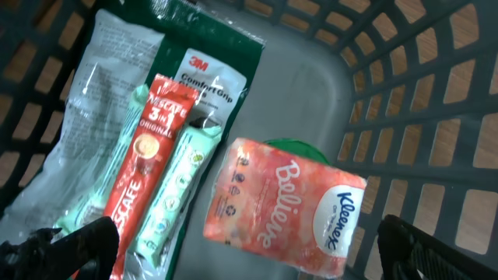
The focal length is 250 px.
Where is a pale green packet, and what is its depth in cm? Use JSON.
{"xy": [199, 140], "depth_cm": 19.2}
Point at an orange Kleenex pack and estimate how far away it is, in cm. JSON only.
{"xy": [284, 211], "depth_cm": 12.2}
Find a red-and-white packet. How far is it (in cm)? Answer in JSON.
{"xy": [172, 96], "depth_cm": 17.7}
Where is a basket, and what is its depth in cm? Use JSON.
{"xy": [410, 49], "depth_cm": 17.0}
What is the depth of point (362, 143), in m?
0.201
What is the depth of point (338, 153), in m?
0.229
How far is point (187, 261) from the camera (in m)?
0.221
